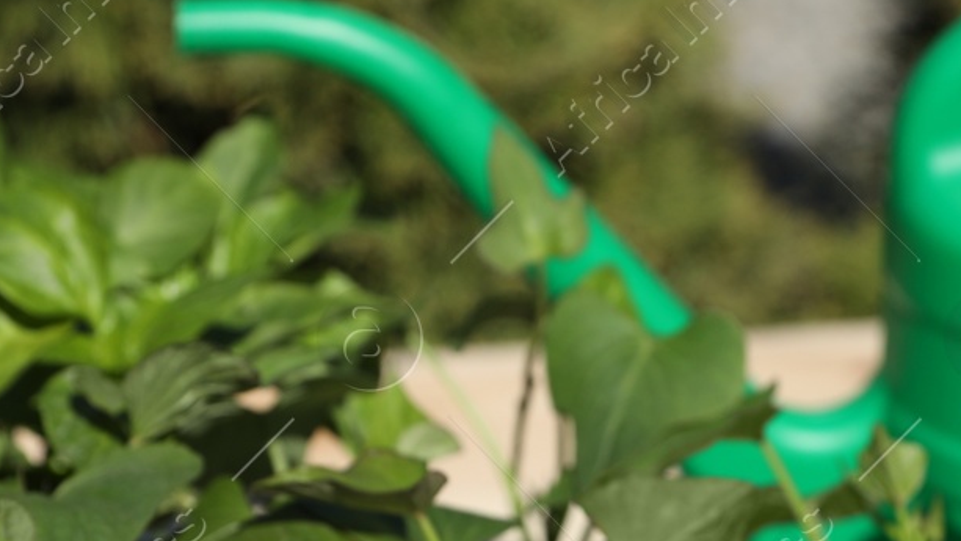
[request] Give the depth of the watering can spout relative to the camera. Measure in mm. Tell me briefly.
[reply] Approximately 790 mm.
